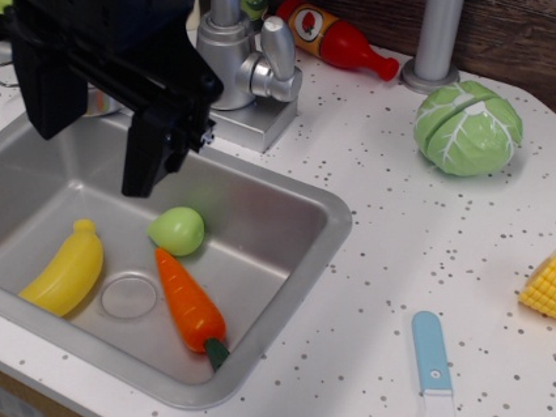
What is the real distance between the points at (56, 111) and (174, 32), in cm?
7.9
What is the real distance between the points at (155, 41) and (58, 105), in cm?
7.4
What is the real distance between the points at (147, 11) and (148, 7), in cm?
0.2
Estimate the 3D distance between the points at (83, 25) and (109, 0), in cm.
2.0
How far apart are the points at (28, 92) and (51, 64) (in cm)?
1.5
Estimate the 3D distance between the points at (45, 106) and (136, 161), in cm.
5.9
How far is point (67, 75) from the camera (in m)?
0.340
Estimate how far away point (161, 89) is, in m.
0.293
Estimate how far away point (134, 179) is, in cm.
31.9
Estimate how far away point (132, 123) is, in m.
0.297
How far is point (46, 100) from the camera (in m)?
0.338
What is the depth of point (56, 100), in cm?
34.4
